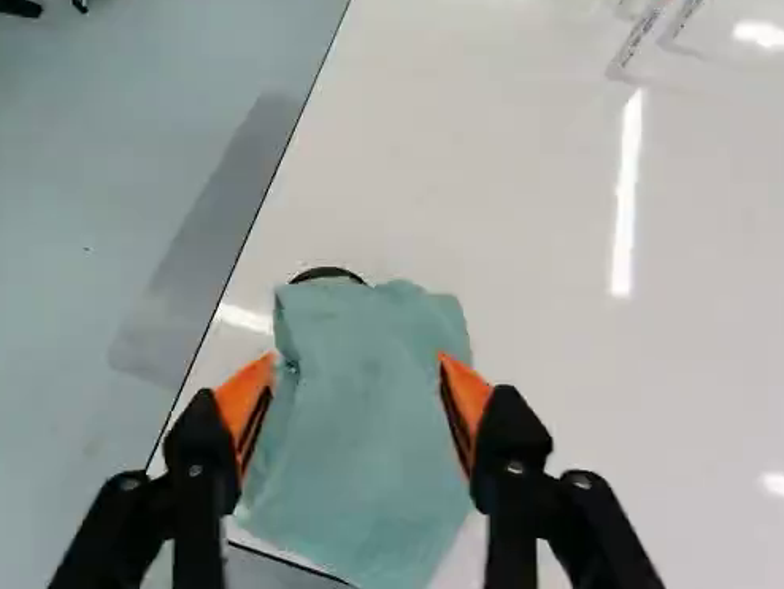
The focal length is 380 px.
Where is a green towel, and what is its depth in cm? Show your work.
Pixel: (356, 486)
Edge pixels: (341, 577), (393, 282)
Size in pixels = sqrt((393 - 341)^2 + (577 - 282)^2) = 300 px
Actual size ≈ 20.7 cm
Depth = focal length * actual size / size in pixels = 380 * 20.7 / 300 = 26.2 cm
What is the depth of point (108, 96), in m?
1.520
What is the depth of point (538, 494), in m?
0.108
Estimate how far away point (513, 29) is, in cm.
47.4
